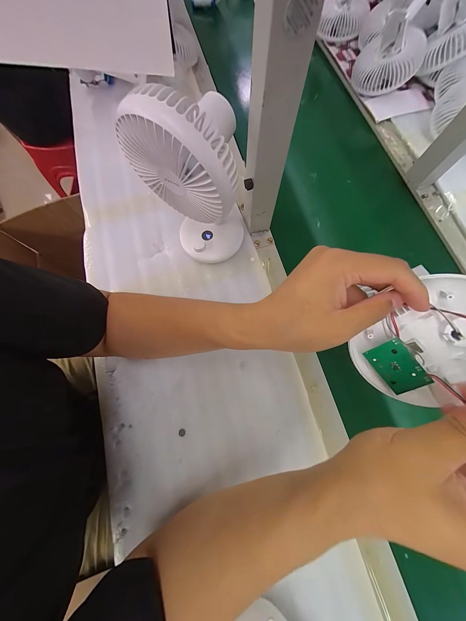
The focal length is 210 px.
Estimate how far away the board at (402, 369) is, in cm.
17.2
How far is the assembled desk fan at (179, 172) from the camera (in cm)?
27.2
